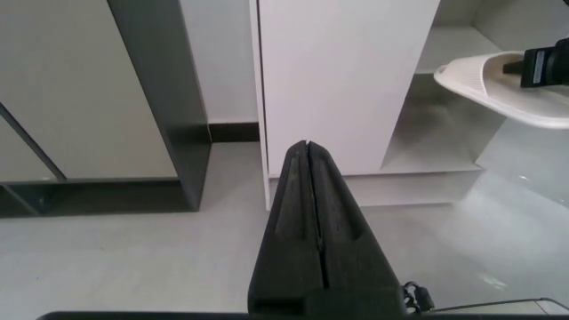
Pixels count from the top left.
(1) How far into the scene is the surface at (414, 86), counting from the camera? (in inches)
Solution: About 33.2 inches from the camera.
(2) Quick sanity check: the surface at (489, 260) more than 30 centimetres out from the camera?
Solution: yes
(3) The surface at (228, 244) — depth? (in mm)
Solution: That's 721 millimetres.
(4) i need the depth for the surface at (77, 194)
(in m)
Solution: The surface at (77, 194) sits about 0.787 metres away.
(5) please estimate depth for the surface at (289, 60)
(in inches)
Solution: Looks like 18.5 inches.
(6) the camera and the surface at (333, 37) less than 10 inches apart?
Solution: no
